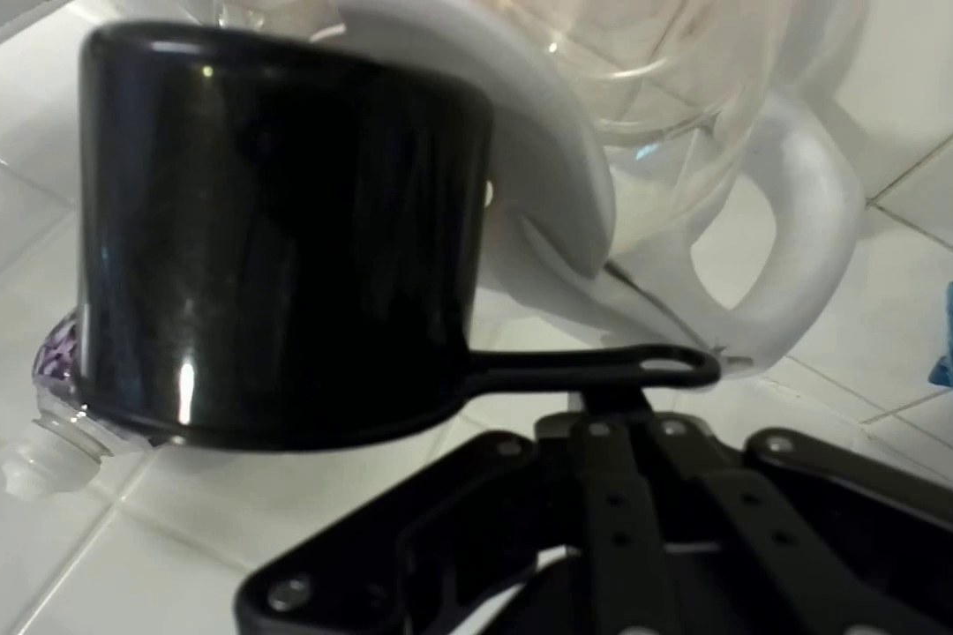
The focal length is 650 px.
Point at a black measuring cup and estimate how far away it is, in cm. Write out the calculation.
Location: (271, 246)
Edges: (390, 440), (406, 69)
Span in the image = √((406 − 390)² + (440 − 69)²) = 371 px
True span ≈ 6.2 cm
Depth = focal length × true span ÷ span in the image = 650 × 6.2 ÷ 371 = 10.9 cm
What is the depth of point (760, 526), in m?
0.09
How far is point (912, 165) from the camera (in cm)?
25.0
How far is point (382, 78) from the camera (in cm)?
10.1
